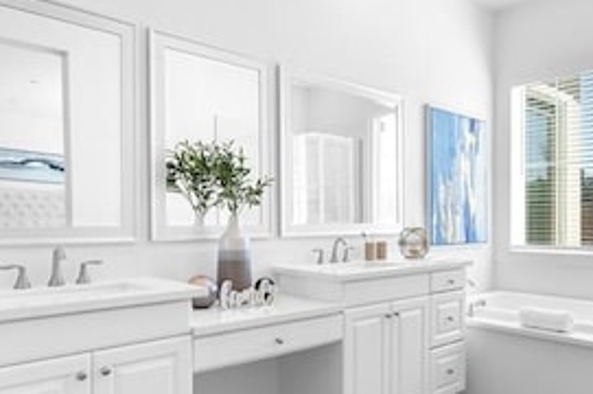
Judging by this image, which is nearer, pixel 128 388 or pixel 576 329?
pixel 128 388

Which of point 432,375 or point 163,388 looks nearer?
point 163,388

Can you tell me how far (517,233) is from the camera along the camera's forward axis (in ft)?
12.4

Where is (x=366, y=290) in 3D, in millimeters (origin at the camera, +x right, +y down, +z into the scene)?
(361, 456, 2409)

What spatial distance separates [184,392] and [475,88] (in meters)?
3.10

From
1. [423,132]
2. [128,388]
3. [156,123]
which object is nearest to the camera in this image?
[128,388]

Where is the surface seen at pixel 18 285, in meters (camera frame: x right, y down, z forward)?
(-0.95, 0.33, 1.99)

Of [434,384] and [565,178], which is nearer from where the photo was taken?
[434,384]

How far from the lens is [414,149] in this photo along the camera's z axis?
341 centimetres

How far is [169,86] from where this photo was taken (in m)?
2.42

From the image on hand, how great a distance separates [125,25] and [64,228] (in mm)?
870

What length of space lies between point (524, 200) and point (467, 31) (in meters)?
1.37

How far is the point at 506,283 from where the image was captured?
3.79m

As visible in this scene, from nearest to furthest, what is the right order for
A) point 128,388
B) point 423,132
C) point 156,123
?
point 128,388, point 156,123, point 423,132

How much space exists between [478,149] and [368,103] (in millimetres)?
1171

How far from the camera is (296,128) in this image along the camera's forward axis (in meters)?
2.81

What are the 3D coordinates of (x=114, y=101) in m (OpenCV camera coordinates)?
(-0.70, -0.37, 2.28)

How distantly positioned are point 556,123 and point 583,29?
673 mm

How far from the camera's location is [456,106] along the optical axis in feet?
12.1

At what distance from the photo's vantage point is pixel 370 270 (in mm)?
2461

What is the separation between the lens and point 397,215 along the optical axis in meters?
3.27

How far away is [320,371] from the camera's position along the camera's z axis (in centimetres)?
241

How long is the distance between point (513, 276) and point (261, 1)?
2.67 metres
